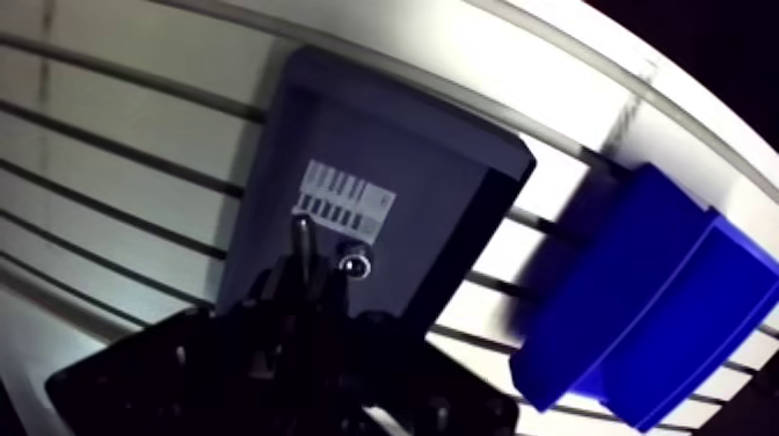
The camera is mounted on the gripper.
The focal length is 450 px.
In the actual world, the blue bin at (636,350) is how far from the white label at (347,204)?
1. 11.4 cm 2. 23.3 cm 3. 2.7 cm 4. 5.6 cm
2
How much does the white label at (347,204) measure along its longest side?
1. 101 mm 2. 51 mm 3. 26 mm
2
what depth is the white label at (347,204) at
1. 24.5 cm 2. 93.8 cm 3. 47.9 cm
1
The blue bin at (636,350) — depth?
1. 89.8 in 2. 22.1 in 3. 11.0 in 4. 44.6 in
3
